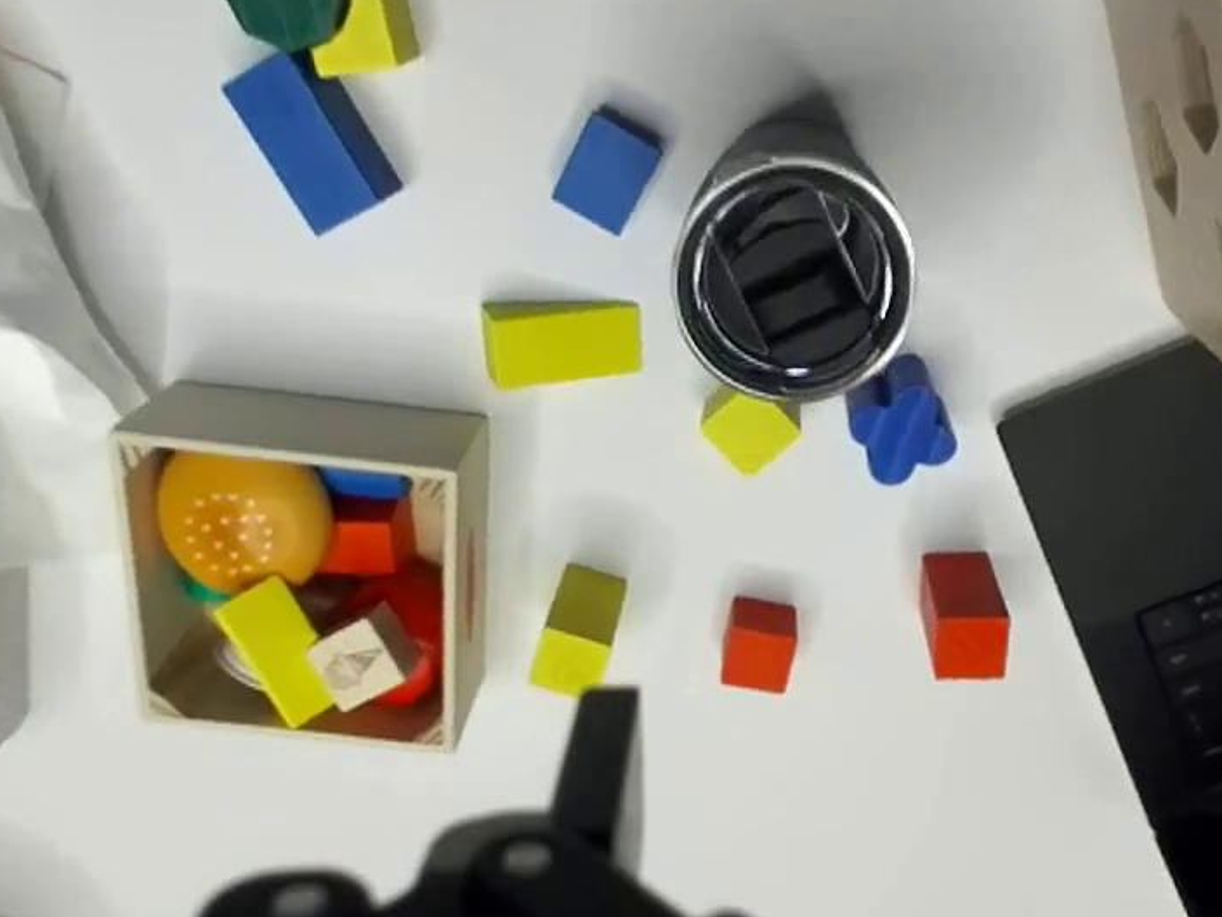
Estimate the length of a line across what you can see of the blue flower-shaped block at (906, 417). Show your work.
Real size ≈ 3.5 cm
Edges: (856, 440), (940, 402)
Size in the image = √((940 − 856)² + (440 − 402)²) = 92 px
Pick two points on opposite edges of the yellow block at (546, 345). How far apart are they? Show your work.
Real size ≈ 6.1 cm
Edges: (485, 345), (639, 345)
Size in the image = 639 − 485 = 154 px
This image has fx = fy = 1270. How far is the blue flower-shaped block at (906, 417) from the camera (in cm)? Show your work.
Distance = focal length × real size / size in the image = 1270 × 3.5 / 92 = 48.3 cm
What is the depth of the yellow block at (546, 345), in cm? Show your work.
Distance = focal length × real size / size in the image = 1270 × 6.1 / 154 = 50.3 cm
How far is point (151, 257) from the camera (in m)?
0.514
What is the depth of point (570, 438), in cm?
54.3
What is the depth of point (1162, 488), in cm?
54.0
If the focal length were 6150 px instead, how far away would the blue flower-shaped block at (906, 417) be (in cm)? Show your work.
Distance = focal length × real size / size in the image = 6150 × 3.5 / 92 = 234.0 cm
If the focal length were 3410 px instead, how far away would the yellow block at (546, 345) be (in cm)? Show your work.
Distance = focal length × real size / size in the image = 3410 × 6.1 / 154 = 135.1 cm
